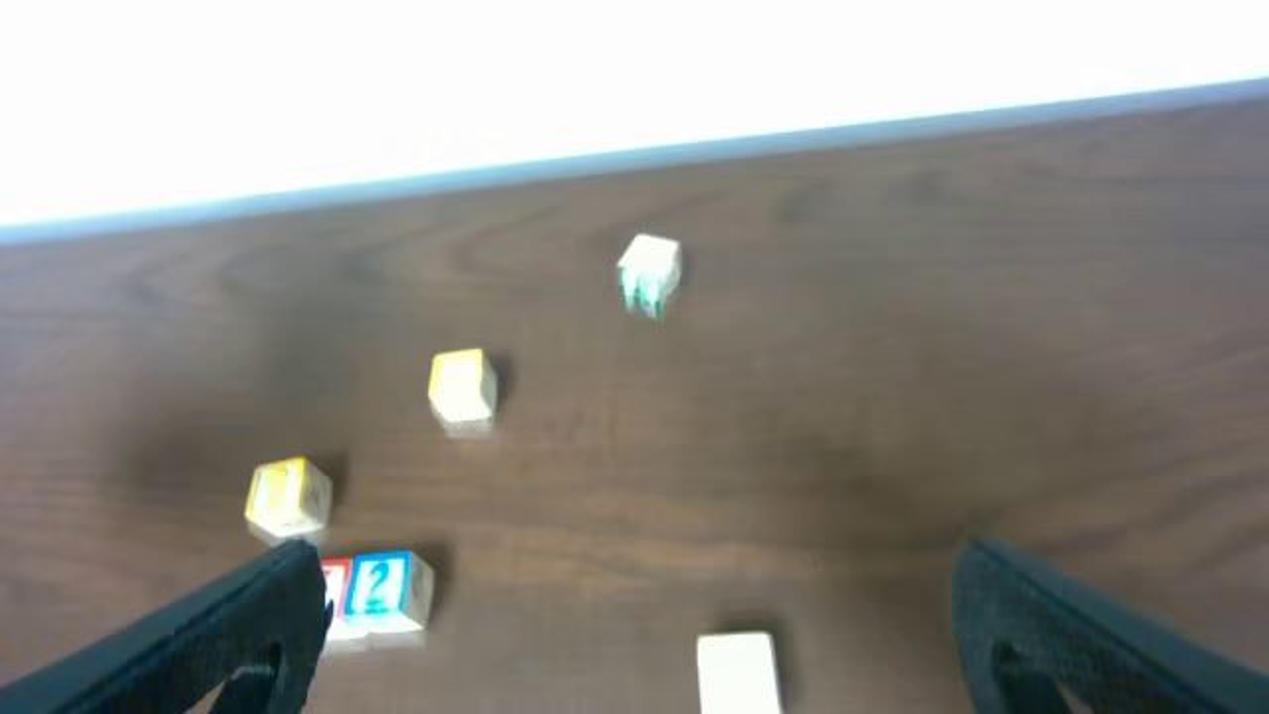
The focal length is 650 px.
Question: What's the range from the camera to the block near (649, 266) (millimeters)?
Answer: ~398 mm

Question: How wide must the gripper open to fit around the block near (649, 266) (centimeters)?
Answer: ~4 cm

